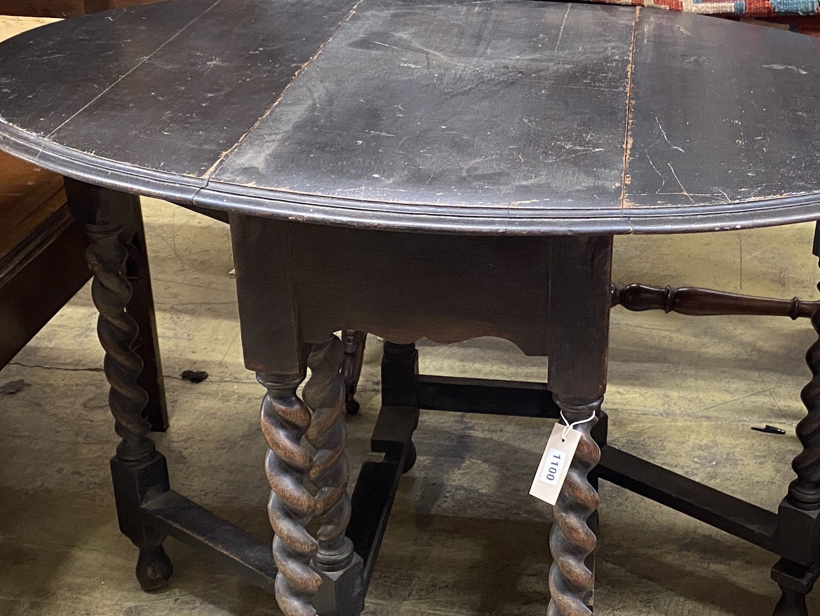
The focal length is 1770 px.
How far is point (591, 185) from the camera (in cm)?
170.3
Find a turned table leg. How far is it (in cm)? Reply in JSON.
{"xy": [306, 552], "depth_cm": 200.6}
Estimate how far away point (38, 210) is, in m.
2.278
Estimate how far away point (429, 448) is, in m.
2.856
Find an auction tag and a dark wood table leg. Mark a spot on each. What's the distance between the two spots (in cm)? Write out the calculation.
Auction tag: at (555, 462), depth: about 190.0 cm
Dark wood table leg: at (575, 505), depth: about 193.9 cm
Difference in the image plane: about 5.2 cm
Depth difference = 193.9 - 190.0 = 3.9 cm
Straight-line distance = sqrt(difference in the image plane^2 + depth difference^2) = sqrt(5.2^2 + 3.9^2) = 6.5 cm
